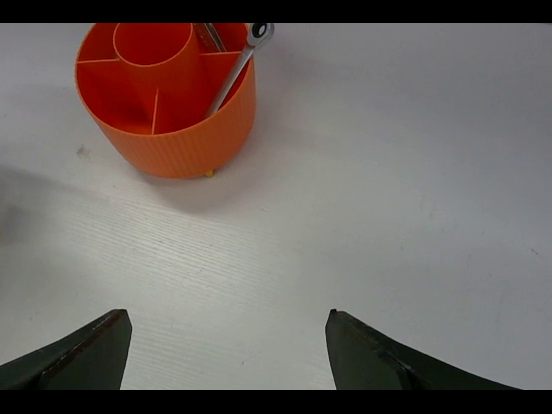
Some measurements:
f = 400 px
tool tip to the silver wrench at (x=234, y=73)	0.239m
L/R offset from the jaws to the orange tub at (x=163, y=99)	0.051m to the left
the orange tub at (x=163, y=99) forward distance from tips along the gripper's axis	0.228m
